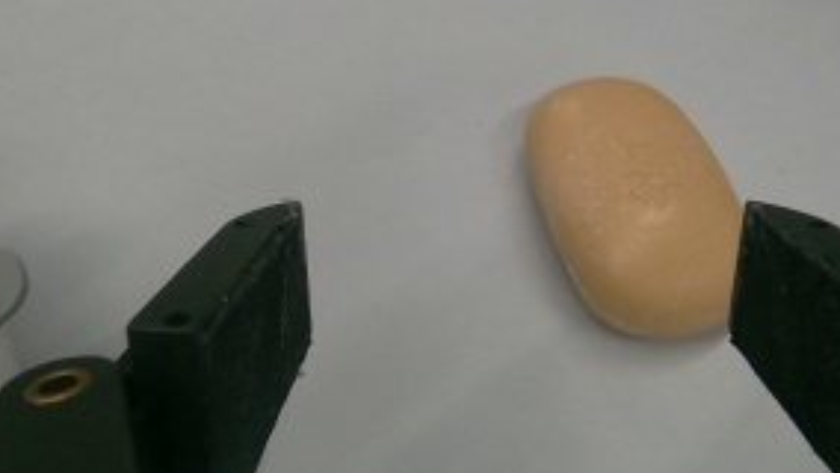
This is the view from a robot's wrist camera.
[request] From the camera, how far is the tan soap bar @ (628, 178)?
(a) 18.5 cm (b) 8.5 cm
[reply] a
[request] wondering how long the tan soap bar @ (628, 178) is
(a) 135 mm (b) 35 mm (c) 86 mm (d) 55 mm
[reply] c
